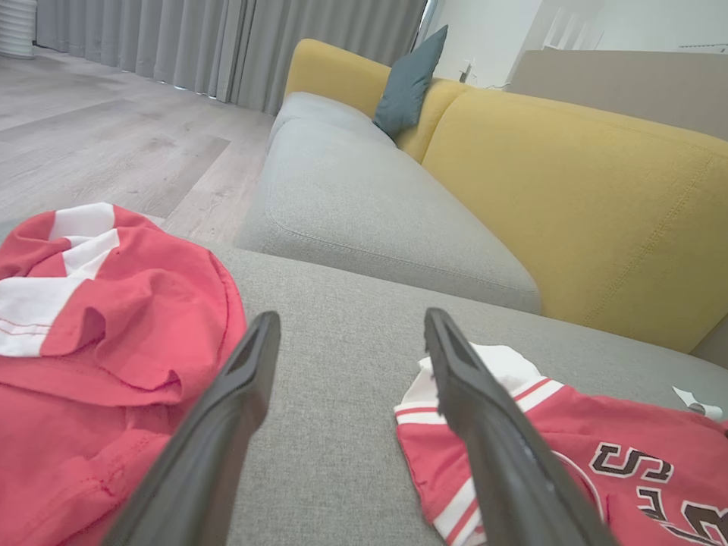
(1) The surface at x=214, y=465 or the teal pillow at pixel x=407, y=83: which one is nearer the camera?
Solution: the surface at x=214, y=465
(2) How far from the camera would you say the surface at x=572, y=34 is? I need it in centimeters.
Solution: approx. 160.7 centimeters
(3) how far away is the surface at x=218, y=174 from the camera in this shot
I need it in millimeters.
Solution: approx. 1622 millimeters
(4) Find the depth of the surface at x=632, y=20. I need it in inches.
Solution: approx. 57.0 inches
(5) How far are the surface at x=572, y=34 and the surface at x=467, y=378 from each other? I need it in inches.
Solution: approx. 80.3 inches
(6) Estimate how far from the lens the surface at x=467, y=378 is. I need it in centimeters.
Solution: approx. 7.7 centimeters
